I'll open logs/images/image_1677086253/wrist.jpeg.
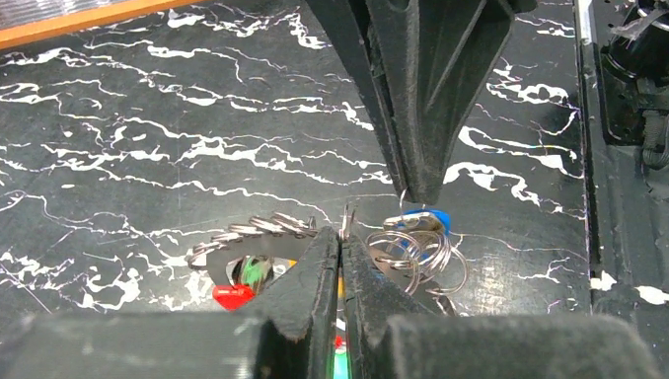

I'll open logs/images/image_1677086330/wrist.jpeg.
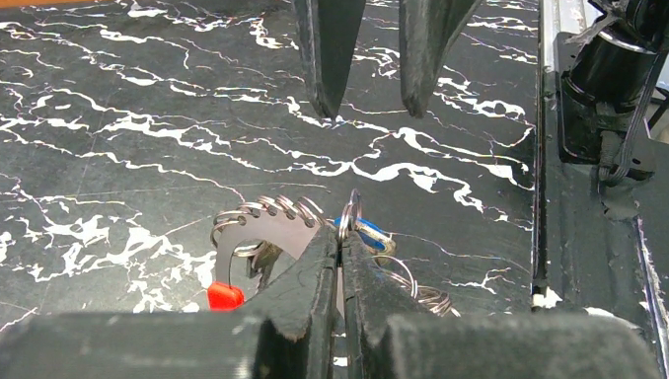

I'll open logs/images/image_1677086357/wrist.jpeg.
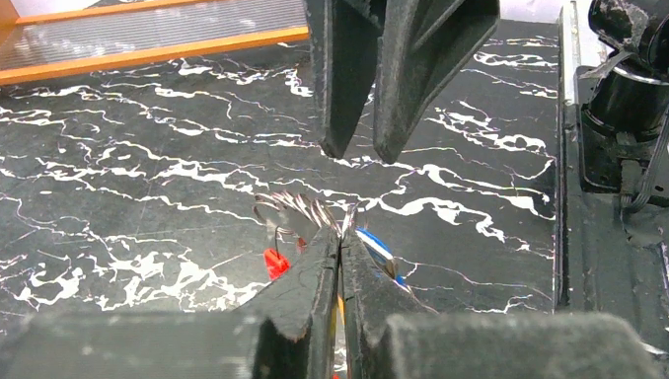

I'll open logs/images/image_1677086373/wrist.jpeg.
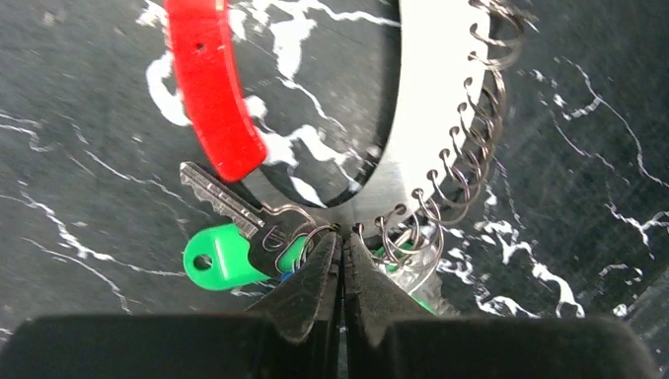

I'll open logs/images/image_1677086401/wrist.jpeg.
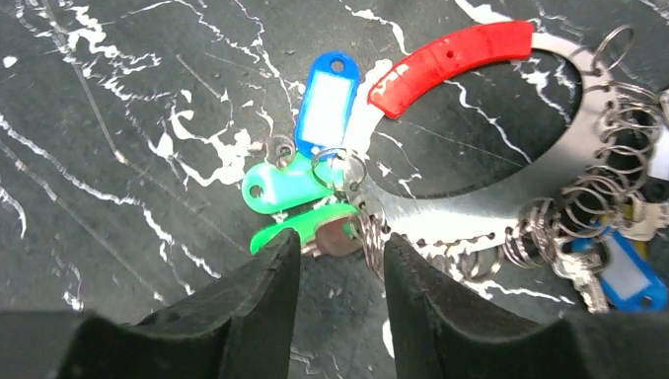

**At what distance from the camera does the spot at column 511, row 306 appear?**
19.7 cm

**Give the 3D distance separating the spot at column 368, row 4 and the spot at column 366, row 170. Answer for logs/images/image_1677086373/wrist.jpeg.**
5.4 cm

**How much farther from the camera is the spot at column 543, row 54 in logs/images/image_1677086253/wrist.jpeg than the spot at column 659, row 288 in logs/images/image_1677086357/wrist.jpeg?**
13.8 cm

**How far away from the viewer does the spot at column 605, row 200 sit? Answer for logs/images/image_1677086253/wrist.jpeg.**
32.6 cm

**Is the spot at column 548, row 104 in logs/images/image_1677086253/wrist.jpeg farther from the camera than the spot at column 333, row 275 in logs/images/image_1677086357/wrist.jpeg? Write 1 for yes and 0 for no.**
1

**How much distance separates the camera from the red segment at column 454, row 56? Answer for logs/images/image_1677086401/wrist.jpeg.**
18.4 cm

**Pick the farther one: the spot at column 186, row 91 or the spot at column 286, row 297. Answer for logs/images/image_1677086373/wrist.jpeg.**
The spot at column 186, row 91

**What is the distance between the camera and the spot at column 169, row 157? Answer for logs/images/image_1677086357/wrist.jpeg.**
39.8 cm

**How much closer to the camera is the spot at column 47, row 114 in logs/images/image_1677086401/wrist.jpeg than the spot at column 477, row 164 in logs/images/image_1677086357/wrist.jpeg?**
18.2 cm

